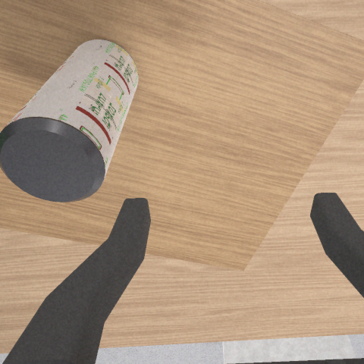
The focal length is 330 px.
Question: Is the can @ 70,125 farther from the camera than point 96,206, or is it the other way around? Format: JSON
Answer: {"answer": "point 96,206"}

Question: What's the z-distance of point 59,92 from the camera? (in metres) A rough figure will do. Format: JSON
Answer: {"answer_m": 0.18}

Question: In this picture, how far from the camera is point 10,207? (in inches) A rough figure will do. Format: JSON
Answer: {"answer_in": 15}

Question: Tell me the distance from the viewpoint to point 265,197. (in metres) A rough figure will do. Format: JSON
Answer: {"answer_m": 0.36}

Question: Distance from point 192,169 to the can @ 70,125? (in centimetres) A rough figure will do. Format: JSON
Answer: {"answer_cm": 19}

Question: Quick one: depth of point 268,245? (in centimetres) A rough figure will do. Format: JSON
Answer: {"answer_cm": 41}

